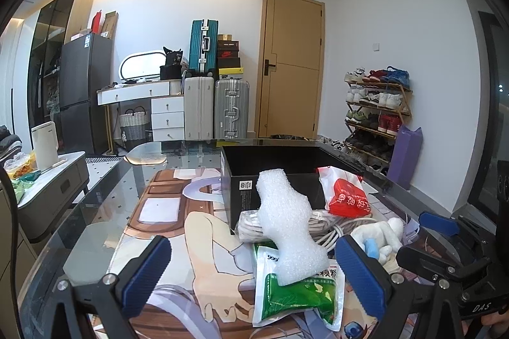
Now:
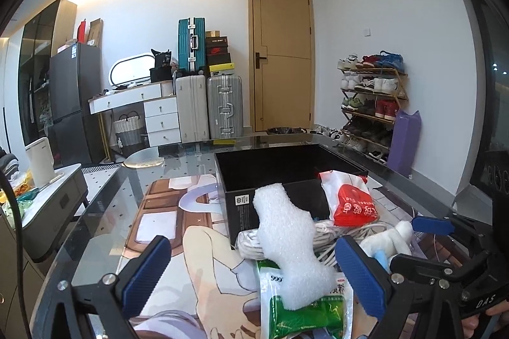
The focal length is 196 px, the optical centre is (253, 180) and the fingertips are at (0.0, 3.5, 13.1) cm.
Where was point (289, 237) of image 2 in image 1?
[287, 215]
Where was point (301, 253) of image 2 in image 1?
[298, 231]
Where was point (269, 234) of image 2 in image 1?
[269, 211]
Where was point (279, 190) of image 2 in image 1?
[280, 175]
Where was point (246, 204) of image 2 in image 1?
[249, 190]
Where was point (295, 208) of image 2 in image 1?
[294, 191]
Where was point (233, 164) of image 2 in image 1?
[239, 155]
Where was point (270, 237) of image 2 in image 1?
[269, 213]
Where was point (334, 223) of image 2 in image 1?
[328, 212]
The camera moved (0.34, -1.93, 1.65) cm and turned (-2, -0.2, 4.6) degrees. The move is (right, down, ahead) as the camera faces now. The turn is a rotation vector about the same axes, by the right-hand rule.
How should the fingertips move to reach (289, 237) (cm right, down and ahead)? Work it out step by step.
Same point in image 1: (287, 215)
Lens distortion: small
Corrected for the turn = (287, 215) rotated by (2, 0.2, -4.6) degrees = (290, 205)
Disparity in y = 205 - 237 = -32 px
Pixels from centre = 205 - 180 = 25 px
Depth = (focal length * move down - pixels from centre * move ahead) / disparity = (196 * (-1.93) - 25 * 1.65) / (-32) = (-378.28 - 41.25) / (-32) = -419.53 / (-32) = 13.1 cm
Right of the camera ≈ 2.5 cm
Down from the camera ≈ 4.0 cm
Offset = (right, down, depth) - fingertips = (2.5, 4.0, 13.1) - (0.0, 3.5, 13.1) = (2.5, 0.5, 0.0) cm
If I closed now, would that point be between the fingertips? maybe
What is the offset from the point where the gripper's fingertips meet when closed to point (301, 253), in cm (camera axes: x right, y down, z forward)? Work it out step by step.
Same point in image 1: (298, 231)
Lens distortion: too large to triangulate
Estimated depth ≈ 12.2 cm
Right of the camera ≈ 3.2 cm
Down from the camera ≈ 4.9 cm
Offset = (right, down, depth) - fingertips = (3.2, 4.9, 12.2) - (0.0, 3.5, 13.1) = (3.2, 1.4, -0.9) cm
If I closed now, would that point be between the fingertips? maybe
